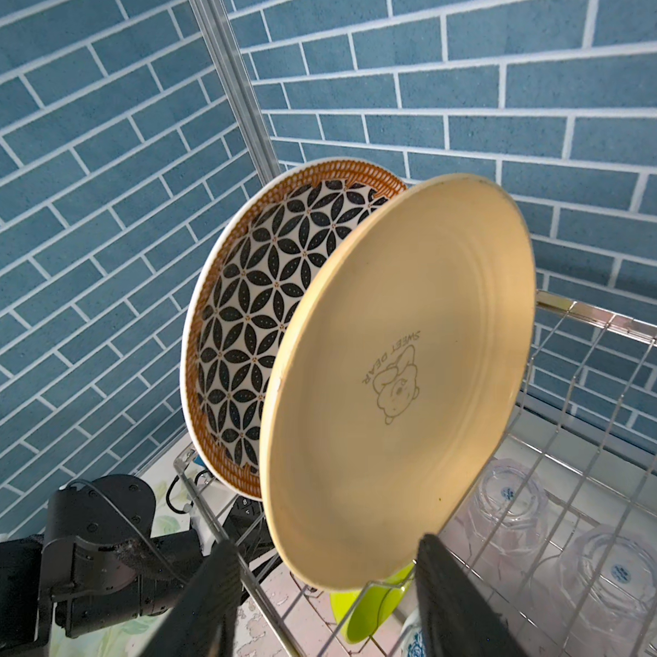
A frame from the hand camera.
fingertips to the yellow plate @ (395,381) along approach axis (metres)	0.11
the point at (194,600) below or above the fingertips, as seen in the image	below
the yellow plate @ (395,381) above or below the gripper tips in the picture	above
